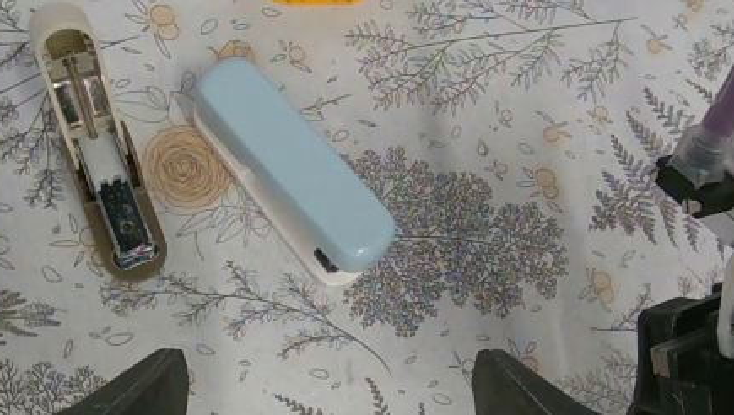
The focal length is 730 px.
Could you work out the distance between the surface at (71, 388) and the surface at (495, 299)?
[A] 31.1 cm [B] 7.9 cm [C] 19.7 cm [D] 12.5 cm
[C] 19.7 cm
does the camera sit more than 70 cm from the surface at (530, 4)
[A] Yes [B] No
[B] No
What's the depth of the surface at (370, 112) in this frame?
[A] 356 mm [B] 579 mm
[A] 356 mm
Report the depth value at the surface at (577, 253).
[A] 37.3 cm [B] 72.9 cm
[A] 37.3 cm
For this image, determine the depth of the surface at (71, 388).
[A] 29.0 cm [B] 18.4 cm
[A] 29.0 cm
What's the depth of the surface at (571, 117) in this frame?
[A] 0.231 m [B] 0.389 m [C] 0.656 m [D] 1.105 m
[B] 0.389 m
